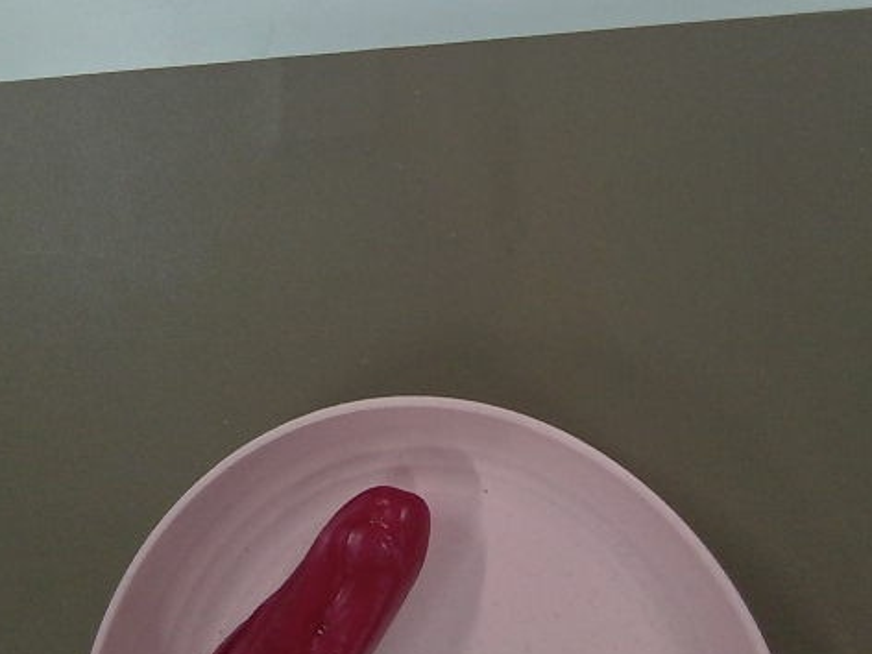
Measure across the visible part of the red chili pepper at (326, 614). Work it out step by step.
Physical size ≈ 3.1 cm
Edges: (286, 580), (370, 653)
Size in pixels = √((370 - 286)² + (653 - 580)²) = 111 px
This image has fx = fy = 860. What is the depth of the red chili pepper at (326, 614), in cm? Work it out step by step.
Depth = focal length × physical size / size in pixels = 860 × 3.1 / 111 = 24.0 cm
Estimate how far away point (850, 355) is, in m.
0.252
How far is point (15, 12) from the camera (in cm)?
47.9
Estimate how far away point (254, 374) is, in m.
0.295
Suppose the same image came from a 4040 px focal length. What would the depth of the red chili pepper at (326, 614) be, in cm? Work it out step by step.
Depth = focal length × physical size / size in pixels = 4040 × 3.1 / 111 = 112.8 cm
